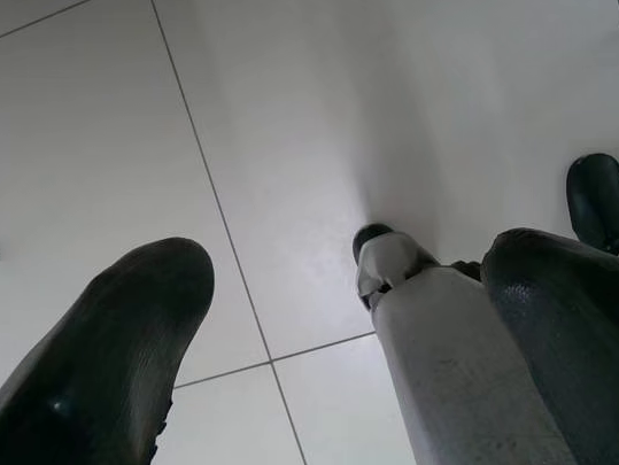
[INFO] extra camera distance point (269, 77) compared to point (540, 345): 0.54 metres.
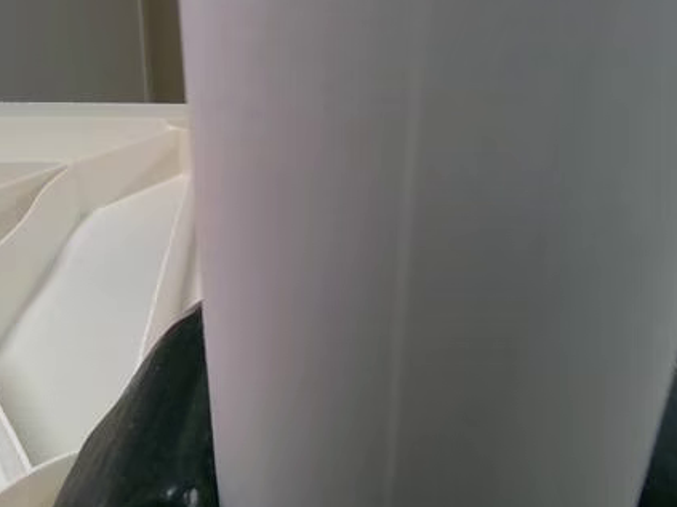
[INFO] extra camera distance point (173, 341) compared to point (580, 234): 0.02 metres.
